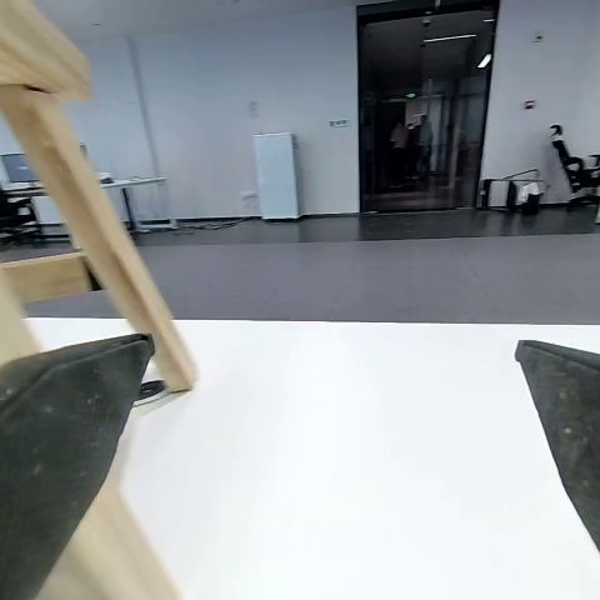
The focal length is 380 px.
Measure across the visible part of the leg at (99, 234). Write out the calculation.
Real size ≈ 3.0 cm
Opposite edges: (79, 246), (121, 223)
Size in the image = √((121 - 79)² + (246 - 223)²) = 48 px
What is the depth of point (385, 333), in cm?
37.4
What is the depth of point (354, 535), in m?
0.180
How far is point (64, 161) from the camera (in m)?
0.210
